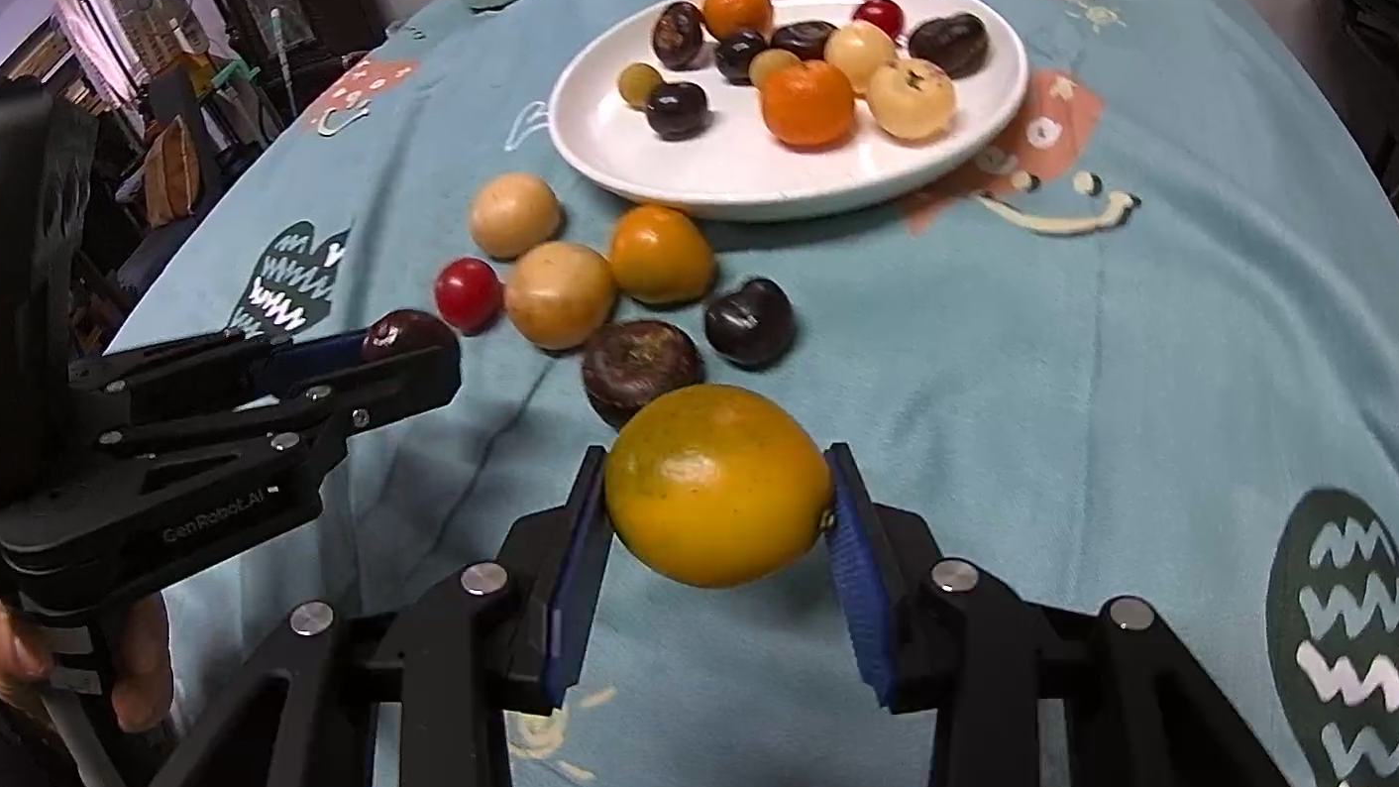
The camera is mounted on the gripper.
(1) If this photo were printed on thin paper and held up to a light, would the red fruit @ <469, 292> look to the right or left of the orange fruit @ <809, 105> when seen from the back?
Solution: right
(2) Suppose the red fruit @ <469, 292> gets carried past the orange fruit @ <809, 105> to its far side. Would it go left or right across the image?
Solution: right
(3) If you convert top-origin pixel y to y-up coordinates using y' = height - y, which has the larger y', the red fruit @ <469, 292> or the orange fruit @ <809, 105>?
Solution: the orange fruit
